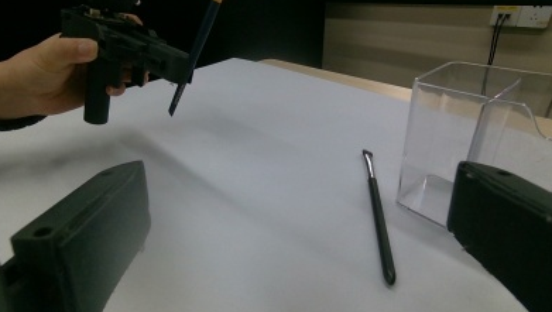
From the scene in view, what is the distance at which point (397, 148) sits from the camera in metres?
0.31

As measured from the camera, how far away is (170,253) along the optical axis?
0.713 ft

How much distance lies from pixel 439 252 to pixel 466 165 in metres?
0.15

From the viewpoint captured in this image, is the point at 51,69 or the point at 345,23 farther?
the point at 345,23

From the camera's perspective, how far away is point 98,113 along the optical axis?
0.31 metres

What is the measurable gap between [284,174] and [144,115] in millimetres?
264

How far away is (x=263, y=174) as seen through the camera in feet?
0.96

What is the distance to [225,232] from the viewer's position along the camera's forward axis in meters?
0.23

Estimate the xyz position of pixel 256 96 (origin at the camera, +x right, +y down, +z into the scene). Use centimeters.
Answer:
(-3.1, -9.1, 47.2)

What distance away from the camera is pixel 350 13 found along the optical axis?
1.58 metres

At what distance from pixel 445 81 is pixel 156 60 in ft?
0.73

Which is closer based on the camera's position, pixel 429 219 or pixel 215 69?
pixel 429 219

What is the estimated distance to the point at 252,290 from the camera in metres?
0.19

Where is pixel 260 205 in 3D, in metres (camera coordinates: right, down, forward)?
(-0.013, 0.041, 0.254)

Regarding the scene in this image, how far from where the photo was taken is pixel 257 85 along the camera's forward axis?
0.51 metres

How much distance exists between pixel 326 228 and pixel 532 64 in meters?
1.38

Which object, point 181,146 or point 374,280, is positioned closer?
point 374,280
